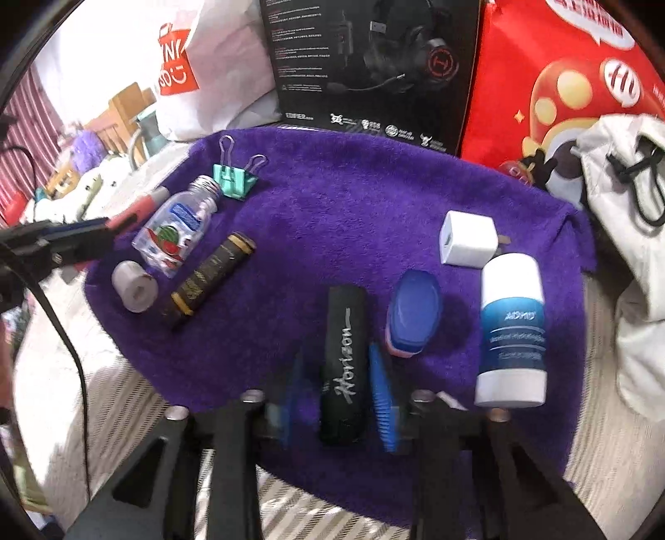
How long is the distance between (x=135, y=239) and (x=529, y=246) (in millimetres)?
278

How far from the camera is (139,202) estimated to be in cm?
11.0

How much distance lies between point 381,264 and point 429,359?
2.50 inches

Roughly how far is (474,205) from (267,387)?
0.18 m

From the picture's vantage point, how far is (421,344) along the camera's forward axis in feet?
0.32

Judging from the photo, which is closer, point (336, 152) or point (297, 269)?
point (297, 269)

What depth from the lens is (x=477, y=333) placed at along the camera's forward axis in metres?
0.12

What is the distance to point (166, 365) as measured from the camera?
11.7cm

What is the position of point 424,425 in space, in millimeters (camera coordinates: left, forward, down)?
(-25, 63, 42)

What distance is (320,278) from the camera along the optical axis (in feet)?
0.50

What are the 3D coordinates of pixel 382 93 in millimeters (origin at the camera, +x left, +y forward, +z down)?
(-41, 184, -173)

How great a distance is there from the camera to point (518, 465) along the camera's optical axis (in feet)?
0.14

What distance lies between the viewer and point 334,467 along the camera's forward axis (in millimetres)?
97

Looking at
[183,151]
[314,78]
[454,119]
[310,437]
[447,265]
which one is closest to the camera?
[310,437]

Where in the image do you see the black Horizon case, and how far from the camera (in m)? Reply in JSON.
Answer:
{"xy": [344, 366], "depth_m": 0.113}

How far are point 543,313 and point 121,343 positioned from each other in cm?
22.7

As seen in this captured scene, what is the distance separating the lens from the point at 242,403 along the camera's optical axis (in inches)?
2.87
